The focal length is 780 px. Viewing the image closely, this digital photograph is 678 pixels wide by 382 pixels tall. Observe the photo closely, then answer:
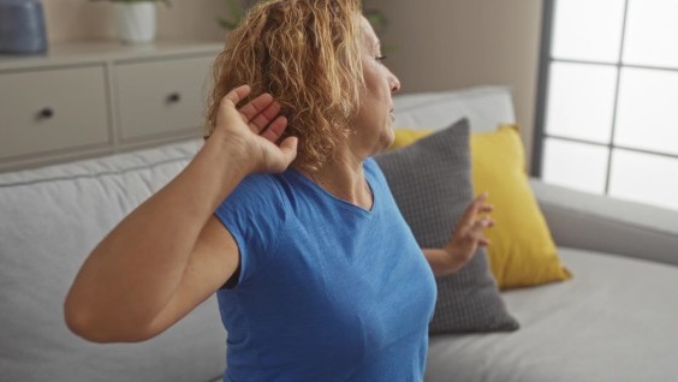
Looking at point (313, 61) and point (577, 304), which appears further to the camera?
point (577, 304)

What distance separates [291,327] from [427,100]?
142 centimetres

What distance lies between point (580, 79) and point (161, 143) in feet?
5.69

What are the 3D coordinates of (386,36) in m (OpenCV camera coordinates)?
(0.23, -0.76, 3.87)

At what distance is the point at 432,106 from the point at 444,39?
54.8 inches

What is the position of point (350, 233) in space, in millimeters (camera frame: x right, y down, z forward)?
(16, 59, 1076)

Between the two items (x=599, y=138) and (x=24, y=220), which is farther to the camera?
(x=599, y=138)

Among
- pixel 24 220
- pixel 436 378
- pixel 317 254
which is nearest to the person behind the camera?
pixel 317 254

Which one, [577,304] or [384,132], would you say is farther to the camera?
[577,304]

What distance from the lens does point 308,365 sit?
1046 mm

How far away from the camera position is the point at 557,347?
167 centimetres

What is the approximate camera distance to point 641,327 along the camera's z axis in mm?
1743

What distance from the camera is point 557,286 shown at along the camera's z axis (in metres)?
2.00

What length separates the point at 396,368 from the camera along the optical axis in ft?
3.75

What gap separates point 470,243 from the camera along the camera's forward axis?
1.49 m

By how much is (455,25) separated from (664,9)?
36.0 inches

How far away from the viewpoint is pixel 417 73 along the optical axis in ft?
12.3

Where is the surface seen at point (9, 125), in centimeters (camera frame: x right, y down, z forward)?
(-109, -22, 260)

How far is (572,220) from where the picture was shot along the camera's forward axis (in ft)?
7.52

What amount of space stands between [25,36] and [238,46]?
1.97m

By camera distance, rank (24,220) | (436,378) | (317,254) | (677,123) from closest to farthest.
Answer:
(317,254) < (24,220) < (436,378) < (677,123)

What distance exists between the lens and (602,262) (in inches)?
83.9

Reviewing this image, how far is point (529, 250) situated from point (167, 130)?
165 cm
